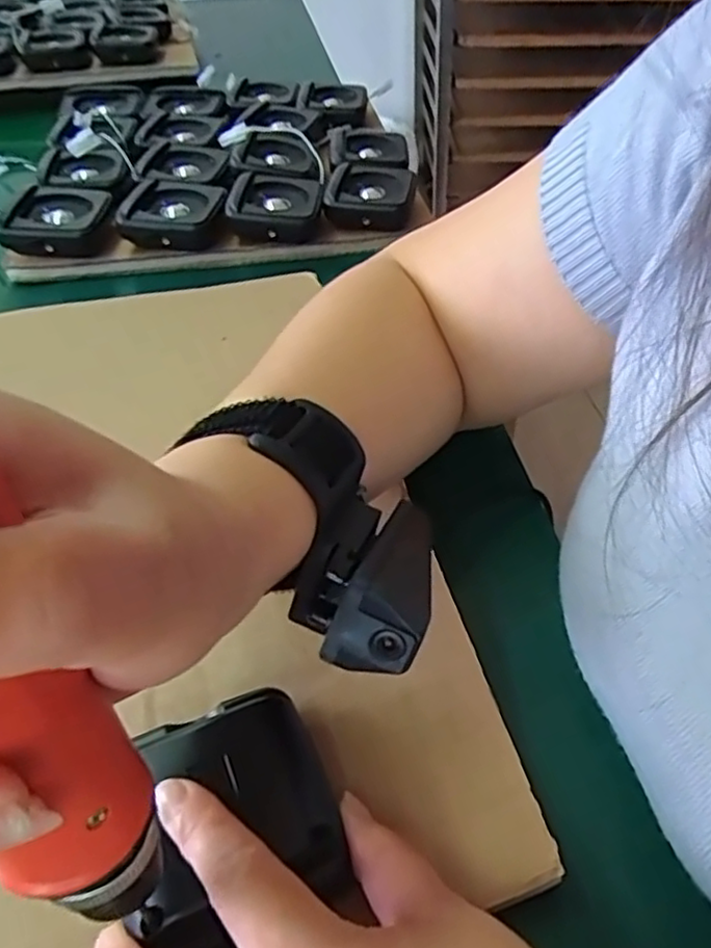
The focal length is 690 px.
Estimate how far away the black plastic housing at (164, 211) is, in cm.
51.5
